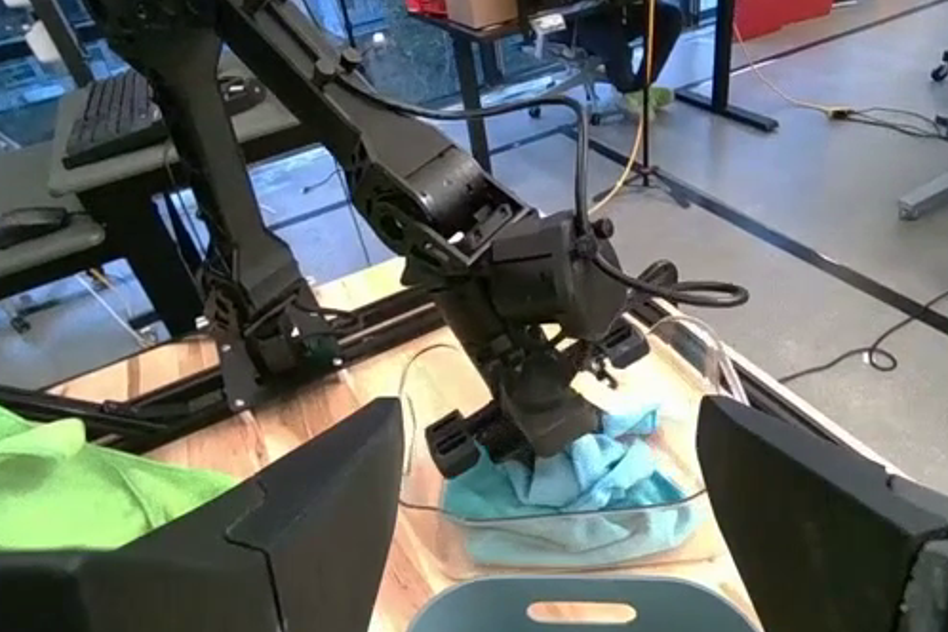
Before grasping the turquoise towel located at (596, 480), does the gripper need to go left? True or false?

false

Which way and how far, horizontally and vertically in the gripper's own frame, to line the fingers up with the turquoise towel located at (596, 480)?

In the tool frame, pointing the fingers straight at the turquoise towel located at (596, 480) calls for a shift of 5.7 centimetres to the right and 20.9 centimetres down.

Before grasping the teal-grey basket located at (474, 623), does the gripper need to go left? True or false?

true

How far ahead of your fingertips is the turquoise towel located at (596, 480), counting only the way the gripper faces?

It's 27.6 centimetres.

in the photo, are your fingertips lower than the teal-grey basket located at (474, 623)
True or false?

False.

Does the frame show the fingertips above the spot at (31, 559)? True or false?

True.

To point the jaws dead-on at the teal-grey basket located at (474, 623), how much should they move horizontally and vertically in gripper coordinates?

Shift 2.6 centimetres to the left and 23.1 centimetres down.

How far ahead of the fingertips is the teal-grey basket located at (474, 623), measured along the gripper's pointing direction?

Approx. 17.0 centimetres.

